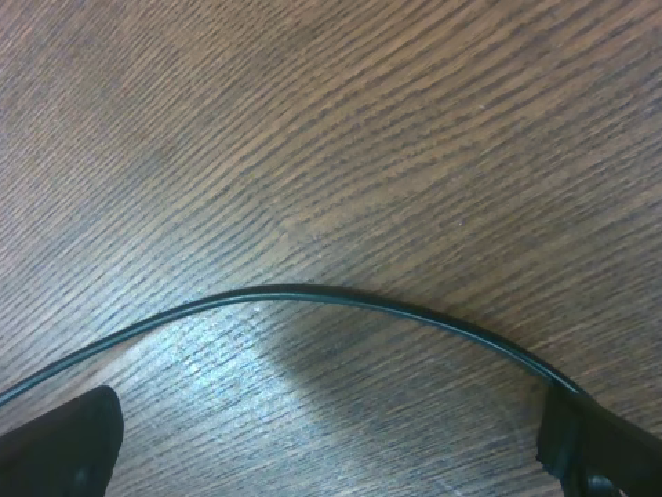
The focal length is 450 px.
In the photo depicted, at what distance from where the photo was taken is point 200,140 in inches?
5.05

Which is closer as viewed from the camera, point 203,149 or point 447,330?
point 447,330

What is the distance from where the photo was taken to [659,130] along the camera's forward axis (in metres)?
0.089

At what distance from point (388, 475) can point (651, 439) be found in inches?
2.43

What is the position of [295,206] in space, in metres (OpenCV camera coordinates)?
(-0.009, -0.011, 0.118)

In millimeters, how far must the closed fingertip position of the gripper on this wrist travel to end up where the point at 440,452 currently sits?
31

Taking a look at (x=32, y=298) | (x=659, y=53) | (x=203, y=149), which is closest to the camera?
(x=659, y=53)

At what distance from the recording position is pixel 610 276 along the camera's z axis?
0.304 feet

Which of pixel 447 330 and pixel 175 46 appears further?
pixel 175 46

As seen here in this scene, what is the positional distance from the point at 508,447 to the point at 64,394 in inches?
5.51

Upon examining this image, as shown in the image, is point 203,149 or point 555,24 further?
point 203,149

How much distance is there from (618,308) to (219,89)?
0.370 ft

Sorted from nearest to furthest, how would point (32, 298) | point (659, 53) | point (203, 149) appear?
point (659, 53) < point (203, 149) < point (32, 298)

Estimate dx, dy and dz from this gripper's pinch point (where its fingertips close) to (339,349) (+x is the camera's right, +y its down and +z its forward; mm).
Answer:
(1, -9, 20)

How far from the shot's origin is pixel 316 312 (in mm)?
117

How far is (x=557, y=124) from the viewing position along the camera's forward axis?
95mm

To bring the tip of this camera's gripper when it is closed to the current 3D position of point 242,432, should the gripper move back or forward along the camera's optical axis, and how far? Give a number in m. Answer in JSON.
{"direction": "forward", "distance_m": 0.032}

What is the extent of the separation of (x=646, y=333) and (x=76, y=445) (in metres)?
0.112

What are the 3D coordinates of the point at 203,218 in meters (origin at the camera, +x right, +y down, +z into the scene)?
(-0.036, -0.008, 0.129)

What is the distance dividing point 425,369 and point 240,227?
0.202 ft

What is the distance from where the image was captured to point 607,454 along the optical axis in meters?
0.075

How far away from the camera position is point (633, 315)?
91 mm

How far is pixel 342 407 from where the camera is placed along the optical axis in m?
0.115

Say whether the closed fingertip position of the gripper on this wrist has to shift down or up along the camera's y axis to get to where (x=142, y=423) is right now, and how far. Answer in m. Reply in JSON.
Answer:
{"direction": "down", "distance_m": 0.020}

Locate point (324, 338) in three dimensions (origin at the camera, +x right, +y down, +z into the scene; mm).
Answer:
(-2, 23, 116)

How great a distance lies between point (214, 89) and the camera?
0.414ft

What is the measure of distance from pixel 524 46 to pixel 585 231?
4.3 centimetres
